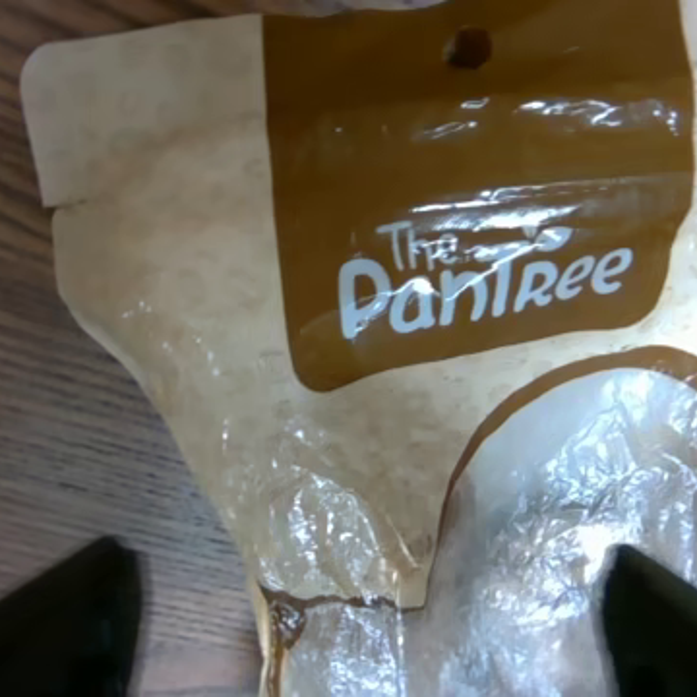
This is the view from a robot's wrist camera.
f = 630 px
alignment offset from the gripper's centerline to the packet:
Right 1 inch, then up 2 inches
